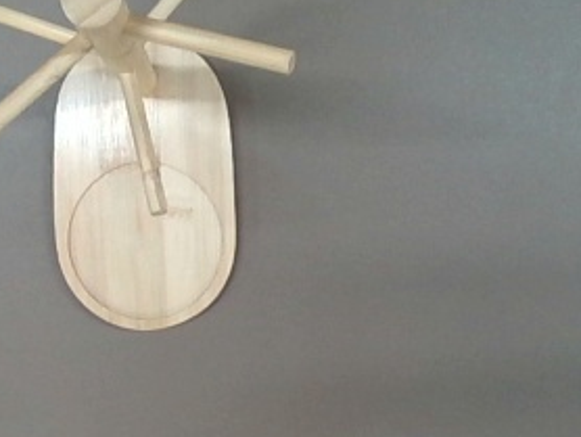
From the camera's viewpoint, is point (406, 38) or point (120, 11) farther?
point (406, 38)

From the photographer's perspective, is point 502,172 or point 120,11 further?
point 502,172

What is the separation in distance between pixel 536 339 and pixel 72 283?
0.366 metres

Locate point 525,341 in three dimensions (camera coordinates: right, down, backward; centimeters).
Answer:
(18.3, 9.9, -66.1)

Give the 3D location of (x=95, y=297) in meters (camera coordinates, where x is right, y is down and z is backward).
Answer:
(-0.151, 0.061, -0.611)

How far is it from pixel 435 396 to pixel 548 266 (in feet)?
0.432

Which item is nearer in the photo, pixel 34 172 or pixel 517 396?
pixel 34 172

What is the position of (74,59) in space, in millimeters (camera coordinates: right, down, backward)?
(-106, -77, -398)

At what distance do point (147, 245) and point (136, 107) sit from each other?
15.0 centimetres

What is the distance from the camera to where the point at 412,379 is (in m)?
0.652

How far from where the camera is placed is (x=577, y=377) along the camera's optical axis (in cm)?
66.7

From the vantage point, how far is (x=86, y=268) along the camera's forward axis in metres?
0.609

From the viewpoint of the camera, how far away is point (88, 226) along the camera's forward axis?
608mm

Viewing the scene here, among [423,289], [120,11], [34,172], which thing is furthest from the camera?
[423,289]

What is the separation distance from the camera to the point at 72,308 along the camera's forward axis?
2.028 ft

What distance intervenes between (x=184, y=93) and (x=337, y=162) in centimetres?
12.6

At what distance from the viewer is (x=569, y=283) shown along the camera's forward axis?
66.3 centimetres

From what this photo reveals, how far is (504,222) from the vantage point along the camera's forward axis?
25.76 inches

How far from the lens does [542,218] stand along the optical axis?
25.88 inches

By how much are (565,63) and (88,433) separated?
0.460 m

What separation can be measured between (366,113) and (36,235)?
0.267 meters

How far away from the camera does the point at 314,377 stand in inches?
25.32

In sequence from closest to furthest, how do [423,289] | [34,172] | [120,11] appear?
[120,11], [34,172], [423,289]
